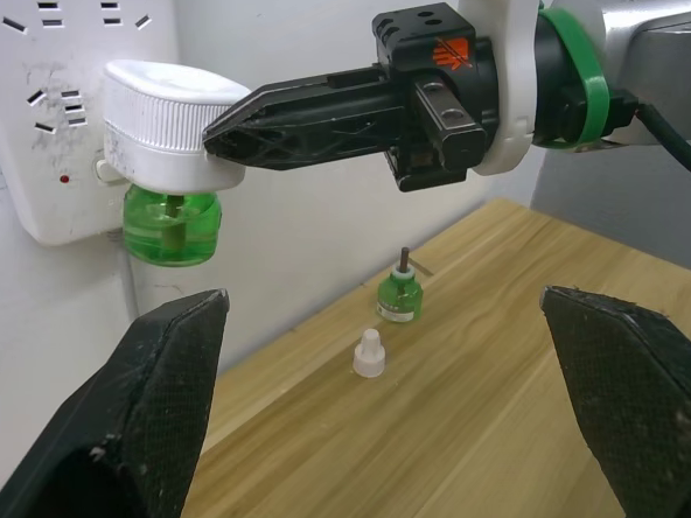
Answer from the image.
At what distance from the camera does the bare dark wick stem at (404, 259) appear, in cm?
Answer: around 46.9 centimeters
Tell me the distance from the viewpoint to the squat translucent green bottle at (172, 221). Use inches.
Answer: around 8.2 inches
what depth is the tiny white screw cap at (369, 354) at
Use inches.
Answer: around 16.7 inches
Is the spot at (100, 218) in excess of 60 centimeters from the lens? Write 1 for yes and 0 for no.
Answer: 0
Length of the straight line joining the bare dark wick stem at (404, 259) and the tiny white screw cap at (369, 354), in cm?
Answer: around 10.4 centimeters
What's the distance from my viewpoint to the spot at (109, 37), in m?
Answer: around 0.217 meters
